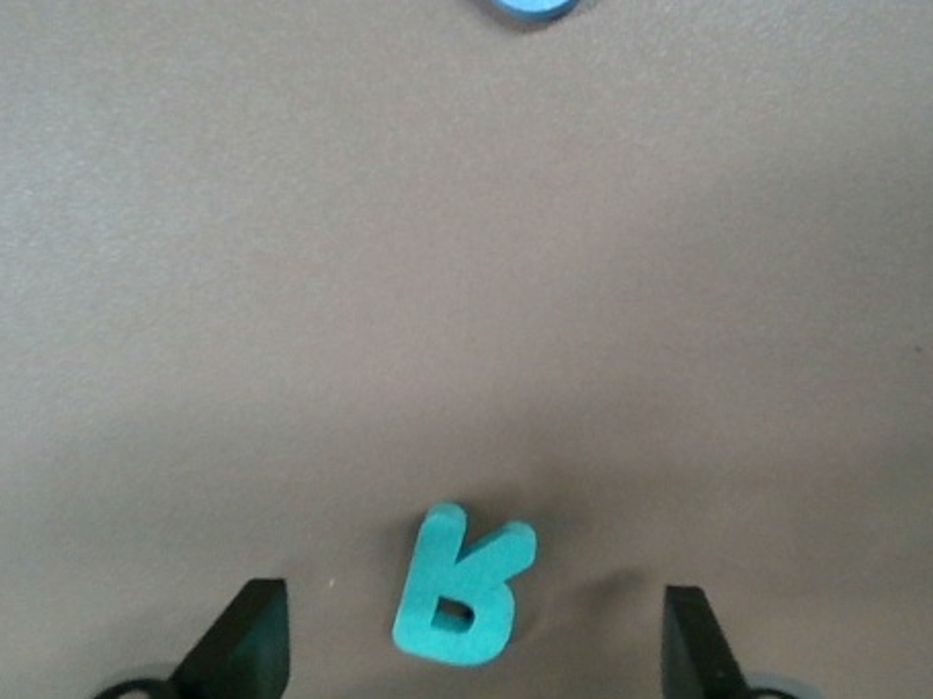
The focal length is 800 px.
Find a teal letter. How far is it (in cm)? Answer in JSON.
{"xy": [458, 589], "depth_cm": 17.1}
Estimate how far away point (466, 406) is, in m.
0.173
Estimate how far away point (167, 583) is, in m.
0.183
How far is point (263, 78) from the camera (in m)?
0.162
